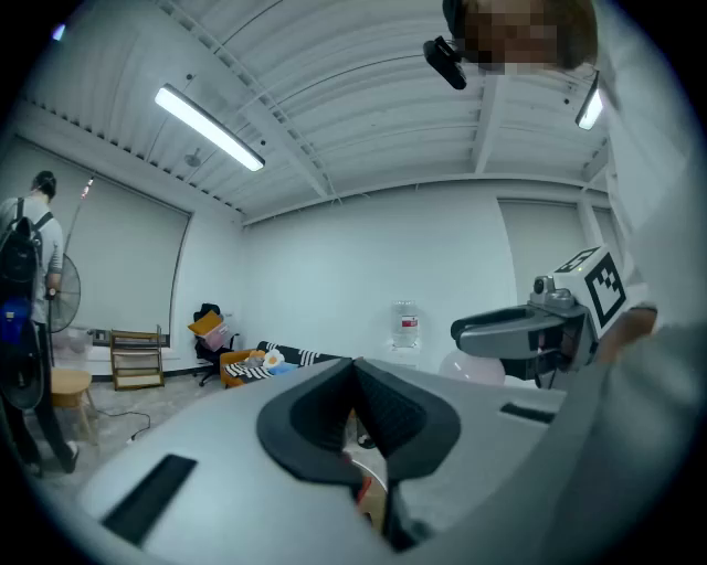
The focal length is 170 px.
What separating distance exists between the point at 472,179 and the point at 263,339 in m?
3.928

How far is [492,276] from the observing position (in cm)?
155.0

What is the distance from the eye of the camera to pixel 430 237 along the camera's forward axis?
1874 mm

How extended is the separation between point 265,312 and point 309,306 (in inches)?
34.70

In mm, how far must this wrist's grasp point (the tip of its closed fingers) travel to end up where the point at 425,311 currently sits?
1831

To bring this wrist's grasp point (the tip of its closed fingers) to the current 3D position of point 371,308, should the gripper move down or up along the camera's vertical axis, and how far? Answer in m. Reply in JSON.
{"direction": "down", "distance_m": 0.285}

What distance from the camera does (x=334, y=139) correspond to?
154.2 cm

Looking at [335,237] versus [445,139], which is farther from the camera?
[335,237]

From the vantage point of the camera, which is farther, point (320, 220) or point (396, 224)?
point (320, 220)

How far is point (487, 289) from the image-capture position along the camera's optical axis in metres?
1.544

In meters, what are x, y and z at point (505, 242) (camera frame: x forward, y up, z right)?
(1.554, 0.451, 1.811)

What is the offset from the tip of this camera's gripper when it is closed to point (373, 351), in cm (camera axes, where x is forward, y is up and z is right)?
(172.5, -77.8, 23.2)

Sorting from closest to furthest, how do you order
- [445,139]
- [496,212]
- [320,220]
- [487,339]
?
1. [487,339]
2. [445,139]
3. [496,212]
4. [320,220]

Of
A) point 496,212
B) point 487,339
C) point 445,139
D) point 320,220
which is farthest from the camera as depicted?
point 320,220

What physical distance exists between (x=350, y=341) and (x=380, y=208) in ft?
5.916

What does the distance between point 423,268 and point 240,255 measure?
3.308m

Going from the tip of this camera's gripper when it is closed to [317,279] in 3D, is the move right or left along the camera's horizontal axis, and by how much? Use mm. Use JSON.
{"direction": "left", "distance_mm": 501}

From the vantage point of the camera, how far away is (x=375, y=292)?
77.58 inches

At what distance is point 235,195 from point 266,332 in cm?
238.2

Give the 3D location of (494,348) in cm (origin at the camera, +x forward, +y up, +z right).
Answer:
(11.8, -6.2, 12.7)

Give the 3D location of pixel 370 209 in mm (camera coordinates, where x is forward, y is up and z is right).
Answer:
(2220, 994, 244)

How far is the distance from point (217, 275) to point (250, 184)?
5.474ft

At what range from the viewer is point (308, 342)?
7.022 ft

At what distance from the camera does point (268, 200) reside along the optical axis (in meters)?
2.557

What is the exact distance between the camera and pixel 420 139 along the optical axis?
1.473 metres

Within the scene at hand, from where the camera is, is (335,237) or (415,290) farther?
(335,237)

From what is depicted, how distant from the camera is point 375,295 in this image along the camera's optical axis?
1.965 meters
